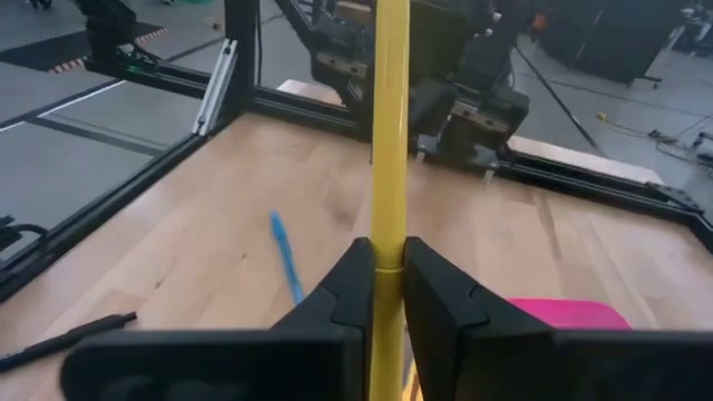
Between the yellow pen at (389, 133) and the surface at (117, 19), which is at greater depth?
surface at (117, 19)
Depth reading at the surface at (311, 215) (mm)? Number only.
416
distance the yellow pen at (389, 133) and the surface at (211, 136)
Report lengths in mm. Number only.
480
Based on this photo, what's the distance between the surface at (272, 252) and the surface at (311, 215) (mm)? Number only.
74
